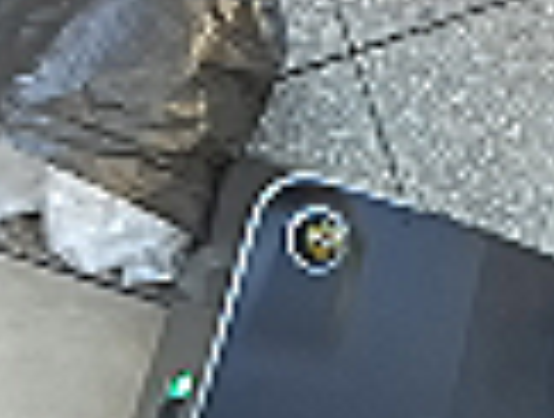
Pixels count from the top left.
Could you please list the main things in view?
Dark flat panel with a round fitting, crumpled dark material, crinkled white material, small light, speckled surface, pale flat surface.
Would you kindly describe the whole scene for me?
The photo is a blurry close-up with a flat, dark panel with a pale rim filling the lower right. Crumpled, shiny dark material with something white beneath it sits at the upper left, and a speckled surface crossed by dark lines is behind. A plain pale surface fills the lower left corner.
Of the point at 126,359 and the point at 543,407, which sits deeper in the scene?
the point at 126,359
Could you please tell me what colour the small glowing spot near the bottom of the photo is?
The small glowing spot is green.
